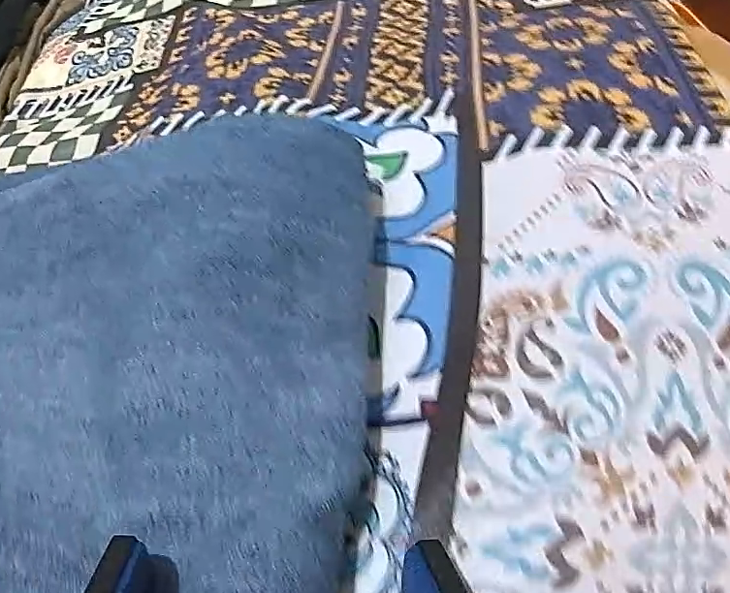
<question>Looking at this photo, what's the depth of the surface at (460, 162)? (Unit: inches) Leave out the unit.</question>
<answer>8.1</answer>
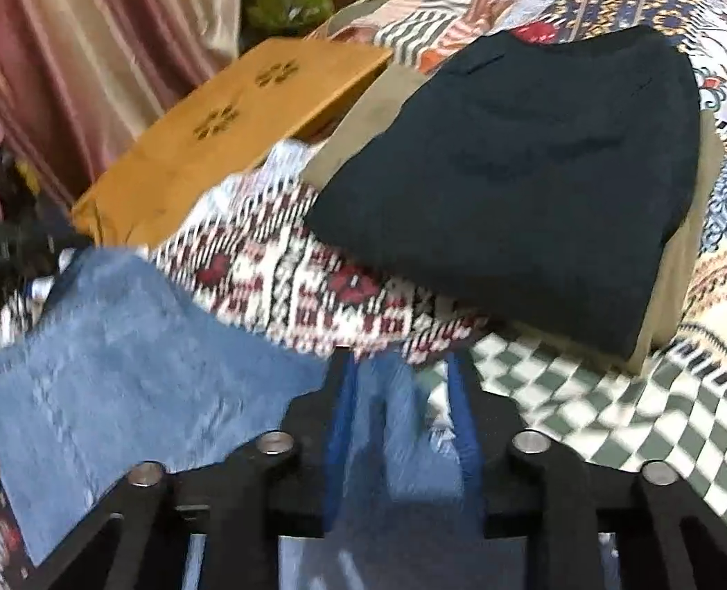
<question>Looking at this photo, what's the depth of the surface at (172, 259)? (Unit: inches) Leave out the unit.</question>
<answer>12.5</answer>
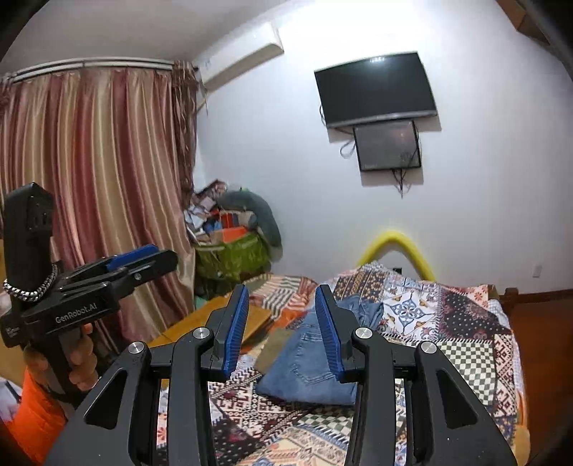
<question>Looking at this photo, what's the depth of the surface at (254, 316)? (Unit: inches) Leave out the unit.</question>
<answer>32.5</answer>
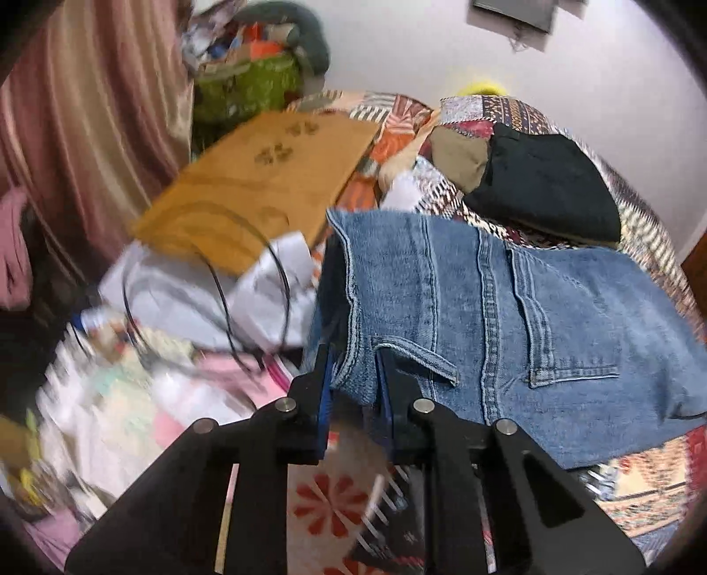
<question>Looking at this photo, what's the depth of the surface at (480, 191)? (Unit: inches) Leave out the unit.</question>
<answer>12.6</answer>
